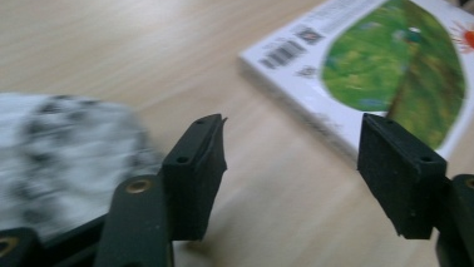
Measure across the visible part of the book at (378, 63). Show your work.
Actual size ≈ 12.7 cm
Endpoints: (302, 16), (470, 120)
Apparent size = √((470 − 302)² + (120 − 16)²) = 198 px
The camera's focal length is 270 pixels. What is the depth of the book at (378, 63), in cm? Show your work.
Depth = focal length × actual size ÷ apparent size = 270 × 12.7 ÷ 198 = 17.3 cm
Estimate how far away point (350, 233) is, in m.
0.134
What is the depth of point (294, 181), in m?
0.146
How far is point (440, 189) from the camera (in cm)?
6.8
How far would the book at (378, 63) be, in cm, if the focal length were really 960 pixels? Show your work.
Depth = focal length × actual size ÷ apparent size = 960 × 12.7 ÷ 198 = 61.6 cm
